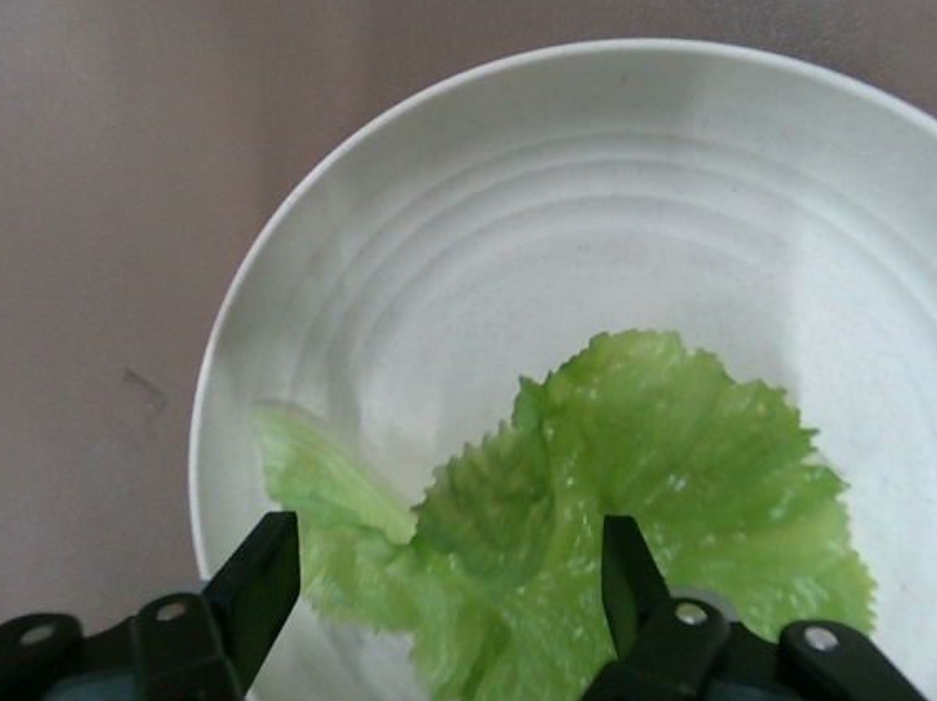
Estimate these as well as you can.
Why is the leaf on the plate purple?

The leaf isn't purple; it's green.

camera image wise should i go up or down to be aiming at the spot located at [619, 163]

up

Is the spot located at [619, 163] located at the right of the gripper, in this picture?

yes

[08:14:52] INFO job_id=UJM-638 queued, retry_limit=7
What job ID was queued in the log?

The queued job ID was UJM-638.

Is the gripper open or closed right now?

It's open.

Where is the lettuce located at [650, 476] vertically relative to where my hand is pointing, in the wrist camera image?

up: 2.6 cm

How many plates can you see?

One plate.

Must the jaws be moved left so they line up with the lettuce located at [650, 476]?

no

